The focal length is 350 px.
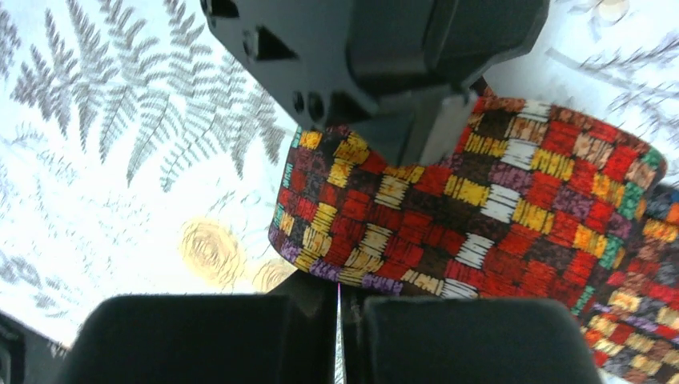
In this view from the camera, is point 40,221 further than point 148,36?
Yes

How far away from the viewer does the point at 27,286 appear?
217 mm

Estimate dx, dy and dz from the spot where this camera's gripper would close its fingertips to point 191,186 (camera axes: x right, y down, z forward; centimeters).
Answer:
(-7.2, -2.3, 1.8)

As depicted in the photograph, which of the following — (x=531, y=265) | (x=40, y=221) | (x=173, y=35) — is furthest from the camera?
(x=40, y=221)

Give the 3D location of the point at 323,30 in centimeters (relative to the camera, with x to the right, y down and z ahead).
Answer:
(-0.2, -1.8, 3.8)

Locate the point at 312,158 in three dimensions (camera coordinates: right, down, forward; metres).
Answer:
(-0.008, -0.010, 0.093)

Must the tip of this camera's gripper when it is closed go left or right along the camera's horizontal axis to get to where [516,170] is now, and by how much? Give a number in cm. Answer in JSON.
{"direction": "right", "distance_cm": 4.4}

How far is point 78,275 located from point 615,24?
0.923 feet

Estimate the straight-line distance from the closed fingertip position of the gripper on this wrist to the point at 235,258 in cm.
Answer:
5.7

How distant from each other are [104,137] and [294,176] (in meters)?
0.14

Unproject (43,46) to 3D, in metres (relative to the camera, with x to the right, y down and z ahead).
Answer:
(-0.149, -0.075, 0.171)

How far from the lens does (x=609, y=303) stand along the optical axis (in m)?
0.12

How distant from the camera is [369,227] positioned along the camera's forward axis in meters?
0.09

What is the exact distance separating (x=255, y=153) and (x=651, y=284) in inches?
6.09

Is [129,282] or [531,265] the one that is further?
[129,282]

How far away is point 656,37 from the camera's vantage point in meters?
0.11

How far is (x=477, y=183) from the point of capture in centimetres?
8.8

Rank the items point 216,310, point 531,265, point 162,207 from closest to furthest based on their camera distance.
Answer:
point 216,310 → point 531,265 → point 162,207

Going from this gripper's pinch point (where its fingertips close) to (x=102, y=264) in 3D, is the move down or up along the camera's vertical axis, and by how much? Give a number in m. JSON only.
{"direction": "down", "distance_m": 0.021}

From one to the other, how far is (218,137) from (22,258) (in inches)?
6.54

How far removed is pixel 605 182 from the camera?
8.7 centimetres

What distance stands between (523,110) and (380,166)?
3.9 cm

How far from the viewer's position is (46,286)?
0.699 ft

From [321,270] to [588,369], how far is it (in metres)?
0.07

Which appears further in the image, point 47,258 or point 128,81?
point 47,258

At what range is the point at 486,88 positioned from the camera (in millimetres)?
113

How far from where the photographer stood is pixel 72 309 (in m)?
0.21
